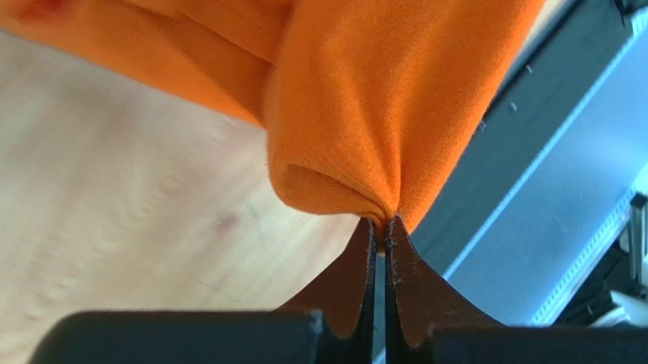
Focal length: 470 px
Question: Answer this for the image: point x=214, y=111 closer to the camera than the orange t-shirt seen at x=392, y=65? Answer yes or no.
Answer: No

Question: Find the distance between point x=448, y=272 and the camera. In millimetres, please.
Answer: Around 491 mm

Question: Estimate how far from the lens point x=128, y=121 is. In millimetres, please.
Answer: Around 240 mm

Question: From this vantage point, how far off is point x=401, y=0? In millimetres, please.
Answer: Around 131 mm

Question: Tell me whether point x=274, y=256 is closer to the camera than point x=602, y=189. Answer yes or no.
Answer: Yes

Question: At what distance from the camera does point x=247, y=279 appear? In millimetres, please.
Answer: Around 335 mm

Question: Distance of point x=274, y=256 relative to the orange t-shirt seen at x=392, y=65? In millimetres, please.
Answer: Around 231 mm

